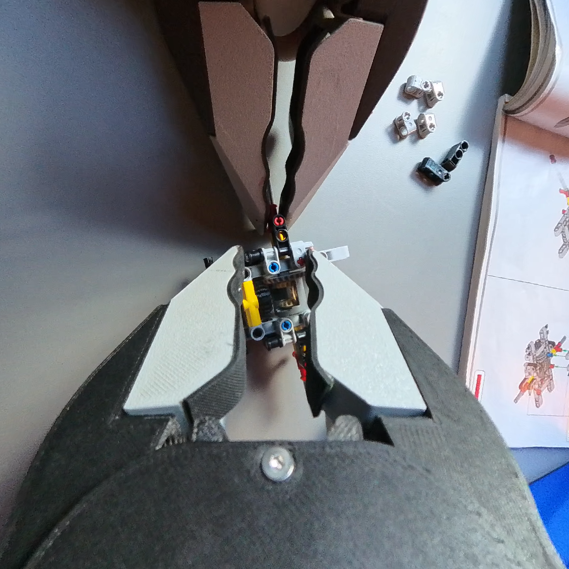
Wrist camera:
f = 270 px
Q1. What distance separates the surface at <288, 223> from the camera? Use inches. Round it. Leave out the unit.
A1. 6

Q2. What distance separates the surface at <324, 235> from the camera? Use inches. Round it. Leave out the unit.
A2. 7

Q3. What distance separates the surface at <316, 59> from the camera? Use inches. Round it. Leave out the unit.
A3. 4

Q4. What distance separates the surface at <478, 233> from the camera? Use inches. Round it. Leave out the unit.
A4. 8

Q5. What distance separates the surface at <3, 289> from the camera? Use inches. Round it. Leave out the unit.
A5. 5

